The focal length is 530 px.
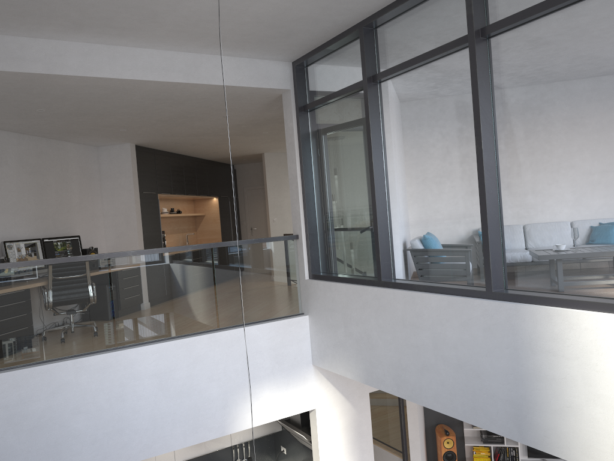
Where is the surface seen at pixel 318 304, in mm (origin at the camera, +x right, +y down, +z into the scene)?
(125, 795, 5706)

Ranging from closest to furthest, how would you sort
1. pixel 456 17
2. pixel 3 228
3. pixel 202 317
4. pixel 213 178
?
pixel 456 17, pixel 202 317, pixel 3 228, pixel 213 178

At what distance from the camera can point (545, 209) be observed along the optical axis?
349 centimetres

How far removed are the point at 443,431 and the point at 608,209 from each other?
20.9 feet

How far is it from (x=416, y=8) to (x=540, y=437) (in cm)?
334

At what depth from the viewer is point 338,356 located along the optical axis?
215 inches

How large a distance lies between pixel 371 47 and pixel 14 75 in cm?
313

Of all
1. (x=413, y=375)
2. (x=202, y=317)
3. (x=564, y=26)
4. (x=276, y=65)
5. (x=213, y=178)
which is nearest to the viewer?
(x=564, y=26)

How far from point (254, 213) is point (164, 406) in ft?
26.7

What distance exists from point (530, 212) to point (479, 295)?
27.7 inches

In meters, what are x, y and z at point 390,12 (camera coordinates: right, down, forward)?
(0.70, -1.83, 4.46)

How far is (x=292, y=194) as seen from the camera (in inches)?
236

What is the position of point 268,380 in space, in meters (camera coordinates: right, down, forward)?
(-0.40, 1.59, 5.64)

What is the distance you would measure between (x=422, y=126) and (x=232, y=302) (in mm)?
2639

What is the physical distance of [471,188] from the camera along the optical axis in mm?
4004

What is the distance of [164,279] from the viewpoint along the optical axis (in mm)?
5202

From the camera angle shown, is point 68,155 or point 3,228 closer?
point 3,228

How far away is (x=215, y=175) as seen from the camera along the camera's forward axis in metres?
11.8

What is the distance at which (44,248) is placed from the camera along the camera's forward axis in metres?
7.23

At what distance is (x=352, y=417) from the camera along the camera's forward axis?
6.19 m

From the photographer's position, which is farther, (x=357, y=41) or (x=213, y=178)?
(x=213, y=178)

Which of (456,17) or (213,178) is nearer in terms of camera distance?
(456,17)

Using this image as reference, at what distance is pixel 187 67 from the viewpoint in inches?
207
